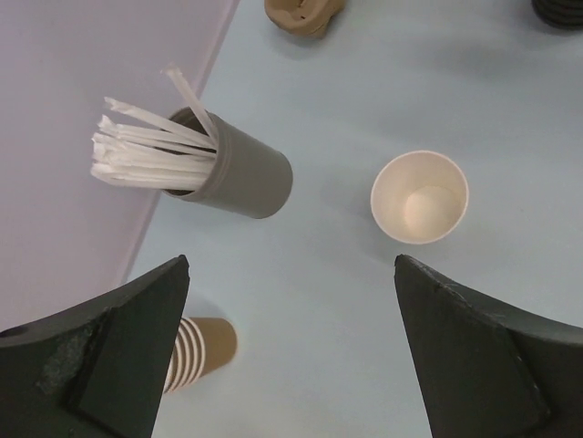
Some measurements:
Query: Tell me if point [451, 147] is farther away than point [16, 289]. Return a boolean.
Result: False
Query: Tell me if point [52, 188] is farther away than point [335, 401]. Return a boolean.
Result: True
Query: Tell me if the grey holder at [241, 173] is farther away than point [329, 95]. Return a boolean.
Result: False
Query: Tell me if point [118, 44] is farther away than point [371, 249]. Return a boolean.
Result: True
